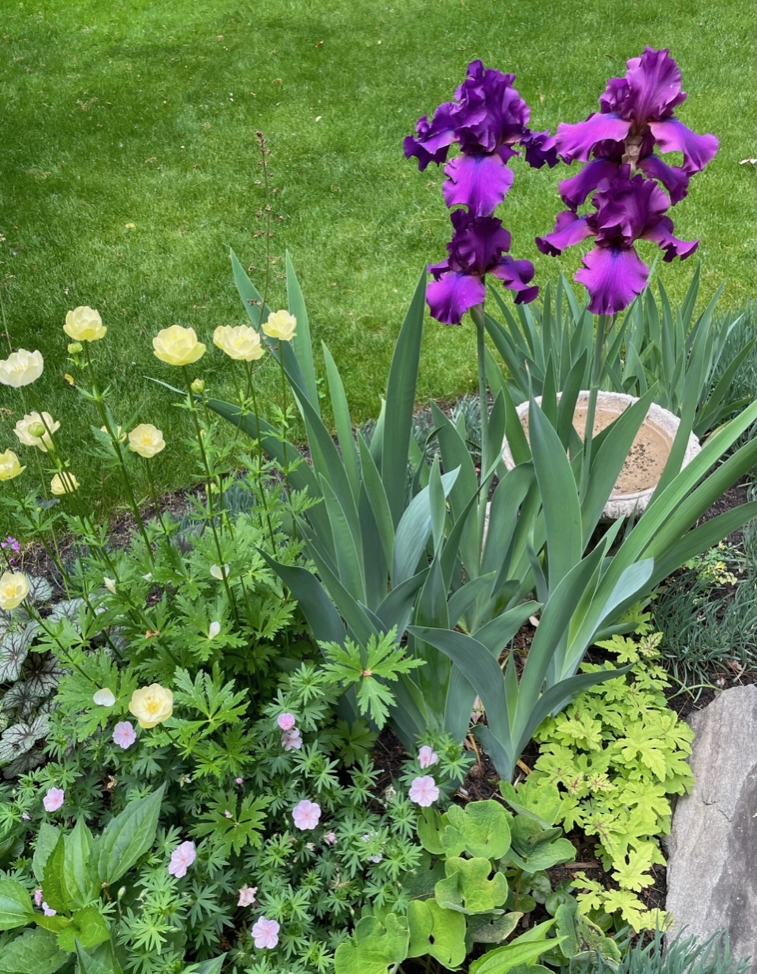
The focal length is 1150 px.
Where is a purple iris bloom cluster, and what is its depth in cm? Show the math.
Pixel: (628, 180)
Endpoints: (596, 313), (657, 52)
Size in the image = sqrt((657 - 596)^2 + (313 - 52)^2) = 268 px
Physical size ≈ 23.4 cm
Distance = focal length * physical size / size in the image = 1150 * 23.4 / 268 = 100.4 cm
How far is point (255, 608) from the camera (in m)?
1.067
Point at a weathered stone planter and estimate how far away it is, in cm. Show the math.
Pixel: (638, 456)
Endpoints: (521, 403), (685, 464)
Size in the image = sqrt((685 - 521)^2 + (464 - 403)^2) = 175 px
Physical size ≈ 22.5 cm
Distance = focal length * physical size / size in the image = 1150 * 22.5 / 175 = 147.9 cm
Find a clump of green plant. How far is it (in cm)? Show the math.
Pixel: (620, 770)
Endpoints: (613, 911), (637, 613)
Size in the image = sqrt((637 - 613)^2 + (911 - 613)^2) = 299 px
Physical size ≈ 30.0 cm
Distance = focal length * physical size / size in the image = 1150 * 30.0 / 299 = 115.4 cm
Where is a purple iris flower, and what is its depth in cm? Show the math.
Pixel: (617, 239)
Endpoints: (588, 309), (653, 182)
Size in the image = sqrt((653 - 588)^2 + (309 - 182)^2) = 143 px
Physical size ≈ 12.4 cm
Distance = focal length * physical size / size in the image = 1150 * 12.4 / 143 = 99.7 cm
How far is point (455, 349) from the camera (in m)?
2.040
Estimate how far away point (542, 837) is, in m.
1.029
